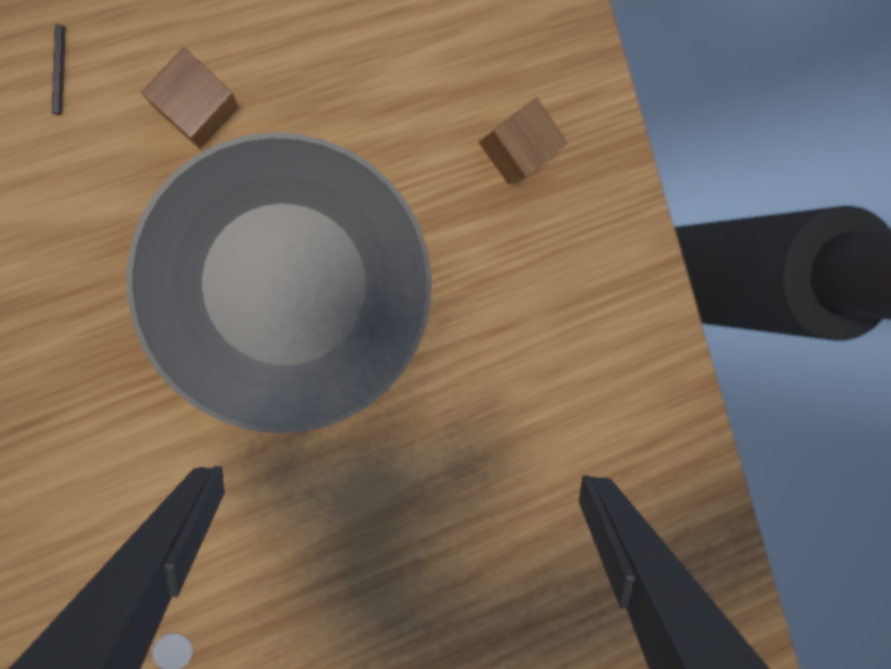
[request] how far is the hand from the driver bit at the finger tips
A) 18.2 centimeters
B) 5.7 centimeters
C) 32.5 centimeters
D) 10.2 centimeters
[reply] C
[request] I'm teleoperating. How do I nudge the gripper in its own frame to get to the coin?
A) right 14.1 centimeters, up 23.8 centimeters, forward 16.4 centimeters
B) left 14.1 centimeters, down 23.8 centimeters, forward 16.4 centimeters
C) right 14.1 centimeters, down 23.8 centimeters, forward 16.4 centimeters
D) left 14.1 centimeters, up 23.8 centimeters, forward 16.4 centimeters
[reply] B
[request] Is the block @ (190, 98) on the gripper's right or left side?
A) left
B) right
[reply] A
[request] The gripper needs to line up with the plate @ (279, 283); what side-to-side move does that take?
A) right 7.6 centimeters
B) left 7.6 centimeters
[reply] B
[request] how much do we translate the arm in the plane perpendicular to the gripper's axis to target the cube @ (523, 142)
A) left 6.6 centimeters, up 5.0 centimeters
B) right 6.6 centimeters, up 5.0 centimeters
C) left 6.6 centimeters, down 5.0 centimeters
D) right 6.6 centimeters, down 5.0 centimeters
[reply] B
[request] Test item: indicate whether pixel (341, 599) is located left or right of the gripper.
A) right
B) left
[reply] B
